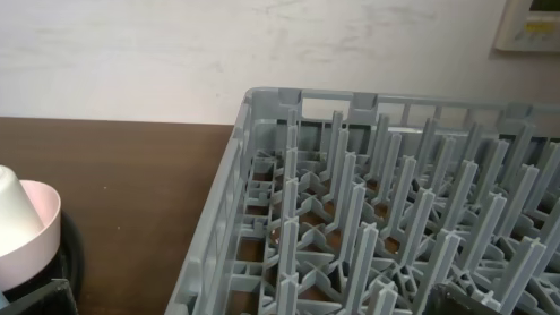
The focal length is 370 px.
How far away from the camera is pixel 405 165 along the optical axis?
14.34 inches

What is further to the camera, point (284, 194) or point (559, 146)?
point (559, 146)

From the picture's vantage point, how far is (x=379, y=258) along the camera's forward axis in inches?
13.17

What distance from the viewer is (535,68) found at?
59.2 cm

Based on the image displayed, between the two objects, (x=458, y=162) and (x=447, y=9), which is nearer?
(x=458, y=162)

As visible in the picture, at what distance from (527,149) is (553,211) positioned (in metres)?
0.153

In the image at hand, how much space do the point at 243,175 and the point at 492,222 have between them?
0.743ft

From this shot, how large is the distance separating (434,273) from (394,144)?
0.193 m

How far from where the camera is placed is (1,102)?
59.0 centimetres

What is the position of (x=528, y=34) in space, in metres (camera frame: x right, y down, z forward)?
(0.358, -0.177, 0.563)

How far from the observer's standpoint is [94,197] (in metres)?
0.416

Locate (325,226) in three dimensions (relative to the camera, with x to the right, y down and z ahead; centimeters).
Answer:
(4.7, 7.2, 39.0)

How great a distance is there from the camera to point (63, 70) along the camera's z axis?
57.0cm

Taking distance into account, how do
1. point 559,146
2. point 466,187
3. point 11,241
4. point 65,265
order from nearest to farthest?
1. point 11,241
2. point 65,265
3. point 466,187
4. point 559,146

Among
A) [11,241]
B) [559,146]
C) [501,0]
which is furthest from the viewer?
[501,0]

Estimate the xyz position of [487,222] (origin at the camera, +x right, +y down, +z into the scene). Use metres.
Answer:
(0.172, 0.055, 0.319)

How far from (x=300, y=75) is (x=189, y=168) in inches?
9.11

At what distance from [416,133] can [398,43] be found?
0.167 m

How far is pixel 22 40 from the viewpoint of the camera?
0.545 metres

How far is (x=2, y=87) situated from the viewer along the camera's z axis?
57.8 cm

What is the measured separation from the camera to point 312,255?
334mm

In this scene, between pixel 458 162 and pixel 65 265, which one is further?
pixel 458 162

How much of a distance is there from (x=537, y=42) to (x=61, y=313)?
67.9 cm
